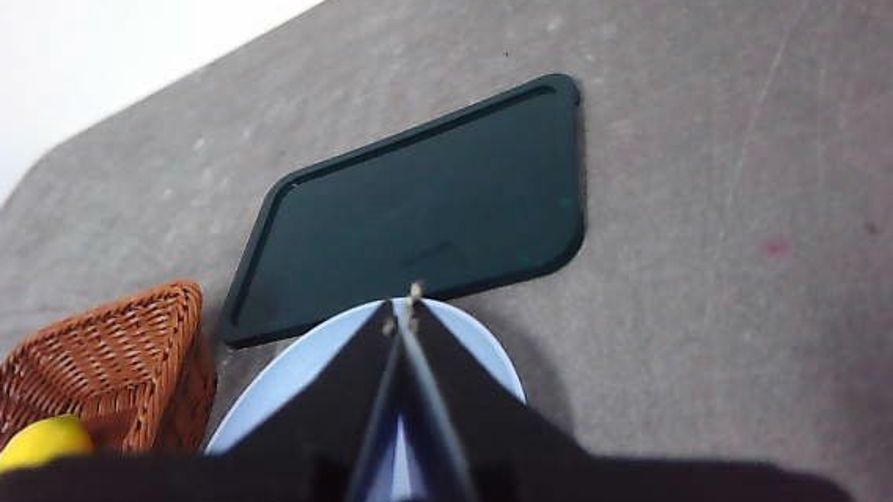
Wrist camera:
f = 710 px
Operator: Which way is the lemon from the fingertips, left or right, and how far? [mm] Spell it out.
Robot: Two hundred twenty-five millimetres to the left.
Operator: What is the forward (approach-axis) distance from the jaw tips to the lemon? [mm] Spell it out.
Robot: Two hundred forty-nine millimetres.
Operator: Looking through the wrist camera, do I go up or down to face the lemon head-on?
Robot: Down.
